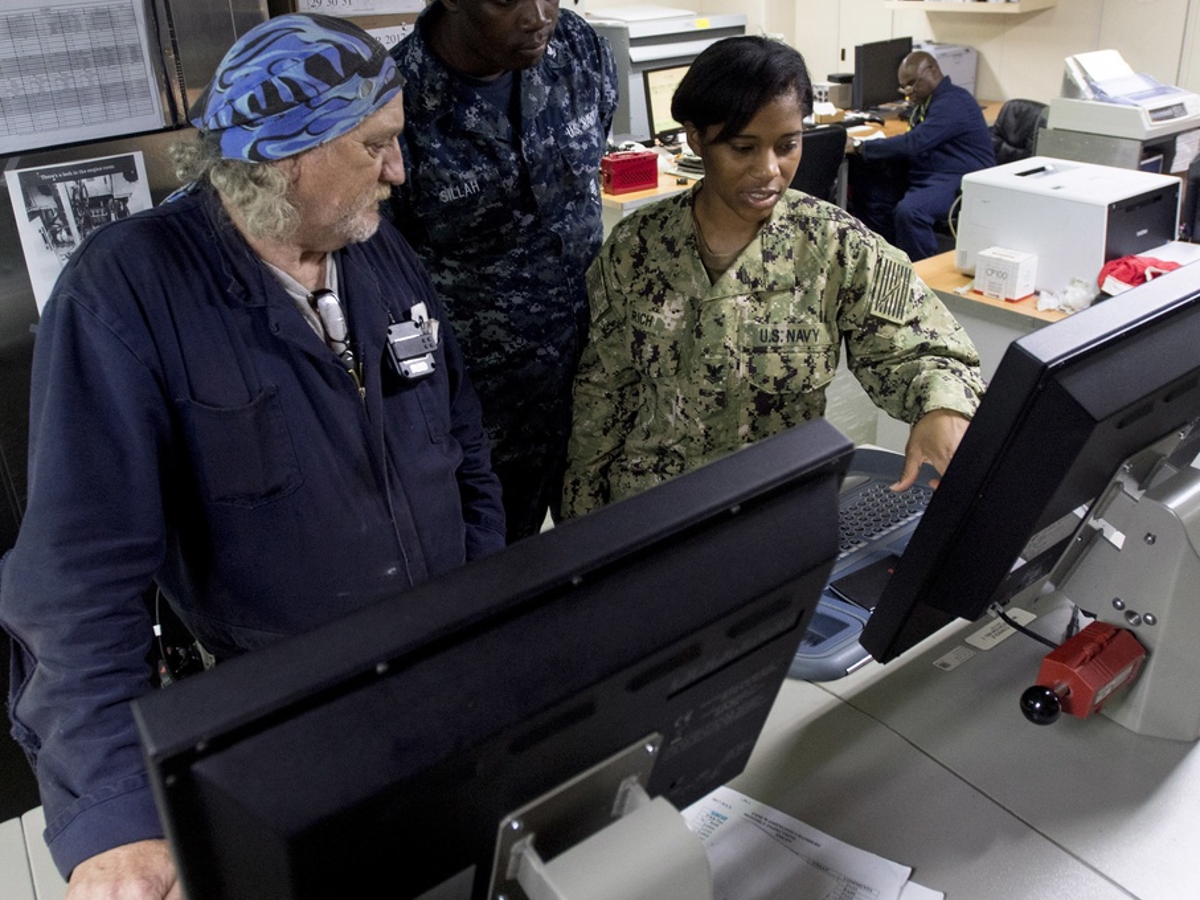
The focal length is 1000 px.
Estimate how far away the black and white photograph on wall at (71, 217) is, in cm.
178.2
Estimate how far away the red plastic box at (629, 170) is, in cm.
429.7
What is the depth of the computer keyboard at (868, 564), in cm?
142.7
